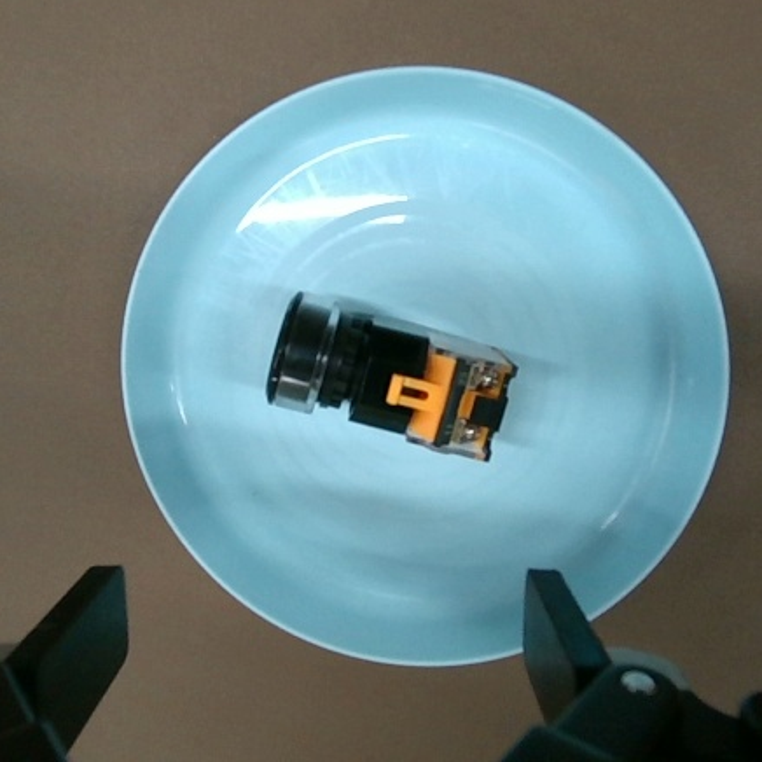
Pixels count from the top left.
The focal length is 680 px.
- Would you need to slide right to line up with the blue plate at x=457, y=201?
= Yes.
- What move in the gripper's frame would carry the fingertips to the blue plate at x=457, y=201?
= Right by 3.8 cm, up by 10.4 cm, forward by 5.6 cm.
